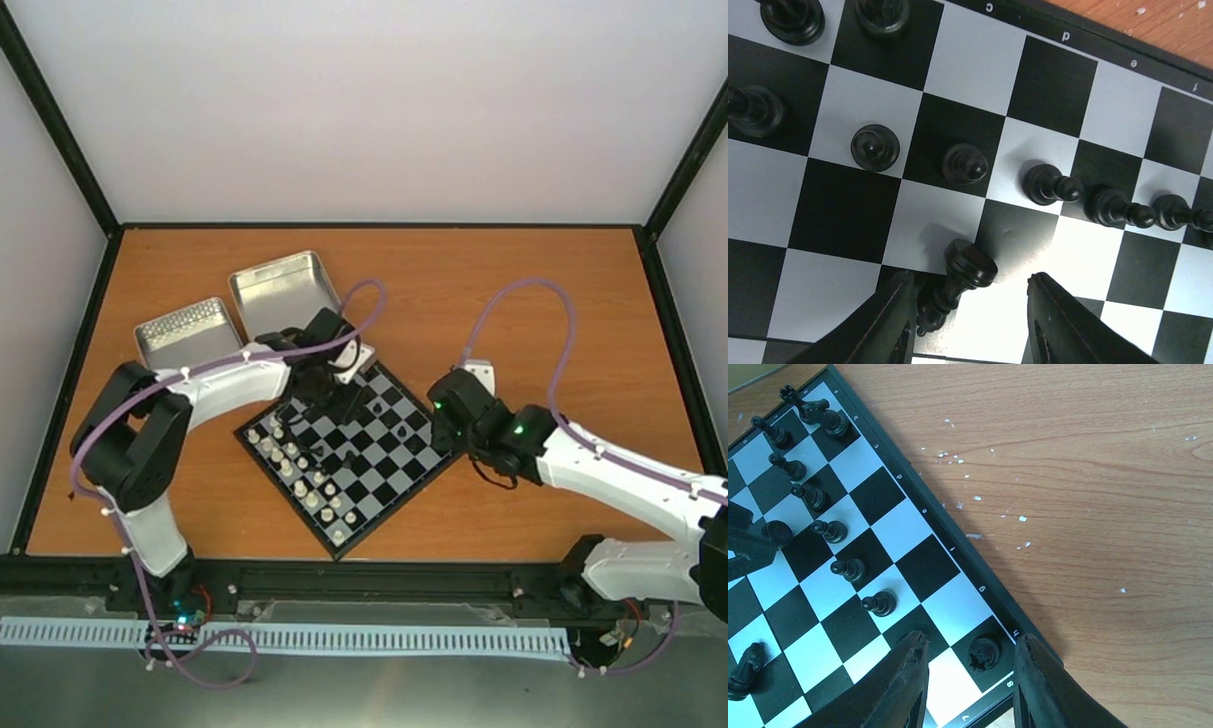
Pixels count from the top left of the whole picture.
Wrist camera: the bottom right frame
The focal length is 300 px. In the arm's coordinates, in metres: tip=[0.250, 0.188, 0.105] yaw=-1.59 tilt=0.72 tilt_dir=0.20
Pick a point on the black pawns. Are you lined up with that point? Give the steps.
Black pawns: pixel (830, 530)
Spot straight below the gripper: (1001, 629)
Error right in the picture ≈ -0.107 m
Error up in the picture ≈ 0.062 m
Picture right, in the arm's axes = (cos(yaw), sin(yaw)) = (cos(-1.59), sin(-1.59)) = (-0.019, -1.000)
Picture up, in the arm's axes = (-sin(yaw), cos(yaw)) = (1.000, -0.019)
Move = error right · picture right + error up · picture up = -0.107 · (-0.019, -1.000) + 0.062 · (1.000, -0.019) = (0.064, 0.106) m
Target = tip + move = (0.250, 0.188) + (0.064, 0.106) = (0.314, 0.294) m
Length of the move = √(0.064² + 0.106²) = 0.124 m
Lined up (within 0.02 m)? 0.124 ≥ 0.02, so no
